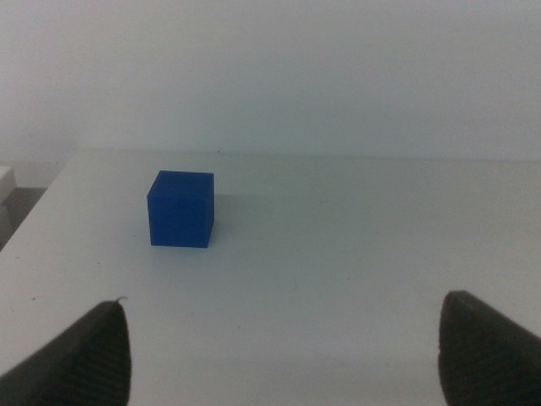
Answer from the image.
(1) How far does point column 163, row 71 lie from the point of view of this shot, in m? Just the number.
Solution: 0.590
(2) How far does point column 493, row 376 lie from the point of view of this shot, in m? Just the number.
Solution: 0.093
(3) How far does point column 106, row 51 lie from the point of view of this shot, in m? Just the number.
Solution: 0.578
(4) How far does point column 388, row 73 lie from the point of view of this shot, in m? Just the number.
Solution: 0.596
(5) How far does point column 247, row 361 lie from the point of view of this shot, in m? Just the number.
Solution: 0.343
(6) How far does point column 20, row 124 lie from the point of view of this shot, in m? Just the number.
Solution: 0.621
